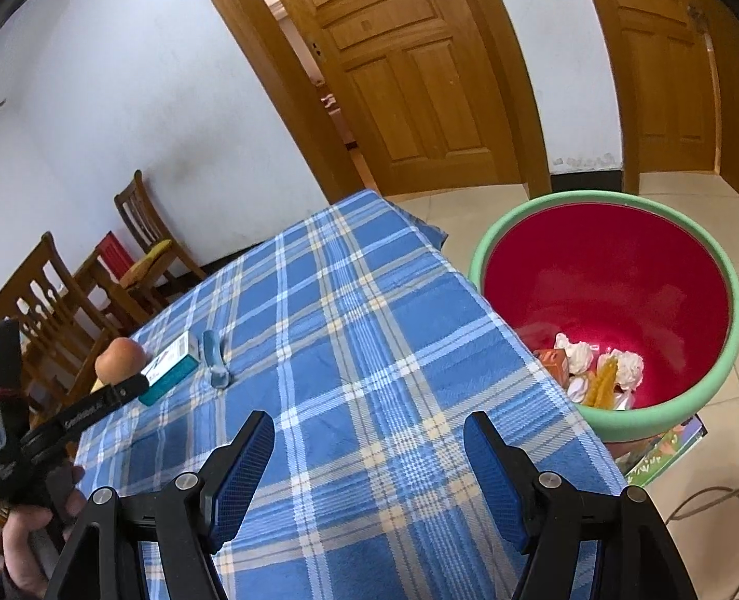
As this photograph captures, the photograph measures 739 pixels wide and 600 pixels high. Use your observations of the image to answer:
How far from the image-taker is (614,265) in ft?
0.94

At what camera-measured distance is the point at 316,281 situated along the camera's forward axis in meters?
0.31

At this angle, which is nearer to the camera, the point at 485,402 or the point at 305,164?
the point at 485,402

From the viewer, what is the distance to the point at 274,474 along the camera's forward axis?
169 millimetres

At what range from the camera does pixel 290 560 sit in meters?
0.12

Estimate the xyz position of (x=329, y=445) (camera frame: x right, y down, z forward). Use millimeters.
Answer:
(-24, 84, 172)

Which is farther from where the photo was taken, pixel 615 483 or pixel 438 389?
pixel 438 389

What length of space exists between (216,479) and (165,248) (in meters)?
1.89

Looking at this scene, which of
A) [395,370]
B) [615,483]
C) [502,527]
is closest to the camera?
[502,527]

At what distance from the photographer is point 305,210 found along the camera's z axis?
1.51m

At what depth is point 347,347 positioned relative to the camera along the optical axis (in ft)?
0.74

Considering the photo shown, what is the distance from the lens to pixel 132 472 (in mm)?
216

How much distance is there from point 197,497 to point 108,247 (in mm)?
2471

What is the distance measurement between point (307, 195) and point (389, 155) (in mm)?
483

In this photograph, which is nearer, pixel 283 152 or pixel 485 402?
pixel 485 402

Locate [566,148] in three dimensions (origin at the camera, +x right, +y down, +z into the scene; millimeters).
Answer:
(767, -621, 988)

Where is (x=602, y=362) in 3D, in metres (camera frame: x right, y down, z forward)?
(0.309, 0.075, 0.338)

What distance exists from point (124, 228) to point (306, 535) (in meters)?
2.33

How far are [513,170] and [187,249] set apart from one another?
1928mm

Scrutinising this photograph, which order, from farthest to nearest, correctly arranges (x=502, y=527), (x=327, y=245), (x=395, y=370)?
(x=327, y=245), (x=395, y=370), (x=502, y=527)

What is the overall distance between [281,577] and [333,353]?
0.507 ft

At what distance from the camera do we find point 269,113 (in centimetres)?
116.1

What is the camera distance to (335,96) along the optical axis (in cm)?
138.7
